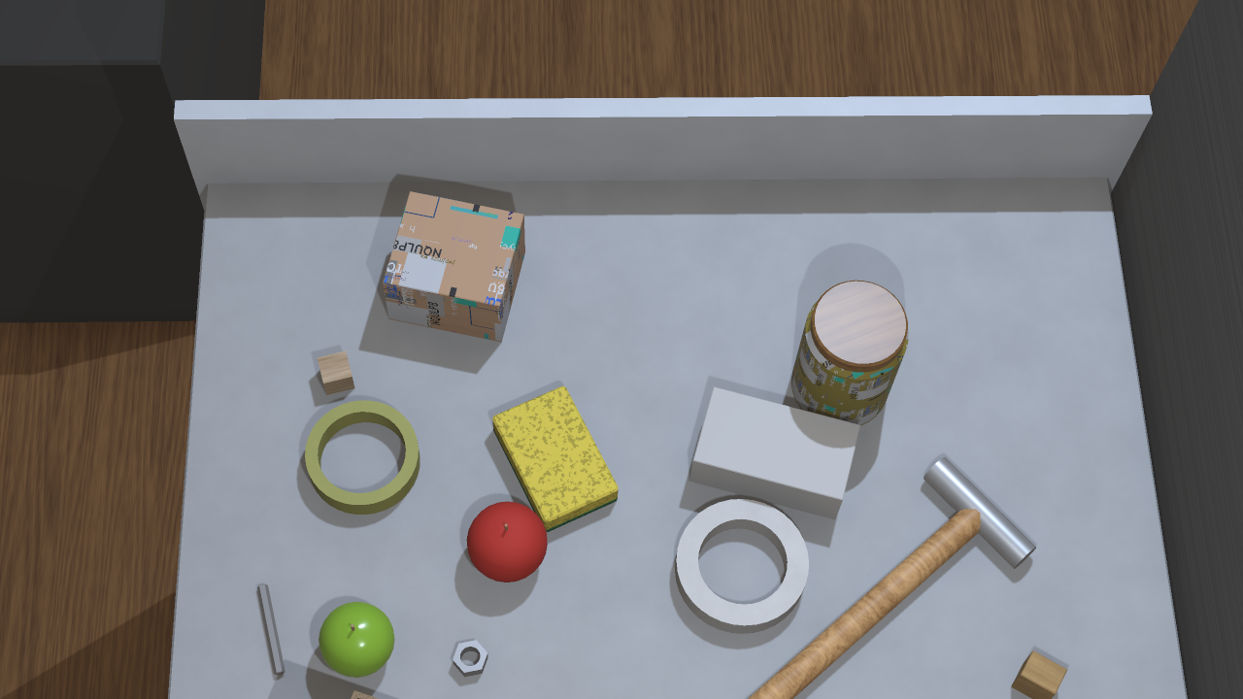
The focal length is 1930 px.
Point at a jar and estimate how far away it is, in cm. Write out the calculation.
Position in the image: (850, 351)
Edges: (802, 336), (901, 363)
Apparent size = √((901 - 802)² + (363 - 336)²) = 103 px
Actual size ≈ 8.5 cm
Distance = focal length × actual size / apparent size = 1930 × 8.5 / 103 = 159.3 cm
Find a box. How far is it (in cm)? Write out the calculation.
Position in the image: (775, 452)
Edges: (700, 433), (849, 472)
Apparent size = √((849 - 700)² + (472 - 433)²) = 154 px
Actual size ≈ 13.2 cm
Distance = focal length × actual size / apparent size = 1930 × 13.2 / 154 = 165.4 cm
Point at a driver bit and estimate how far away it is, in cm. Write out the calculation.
Position in the image: (271, 629)
Edges: (262, 584), (280, 674)
Apparent size = √((280 - 262)² + (674 - 584)²) = 92 px
Actual size ≈ 7.9 cm
Distance = focal length × actual size / apparent size = 1930 × 7.9 / 92 = 165.7 cm
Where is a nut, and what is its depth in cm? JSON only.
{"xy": [470, 648], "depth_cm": 161.5}
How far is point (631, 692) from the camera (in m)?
1.61
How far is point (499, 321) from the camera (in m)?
1.71
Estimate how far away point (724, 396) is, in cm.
167.5
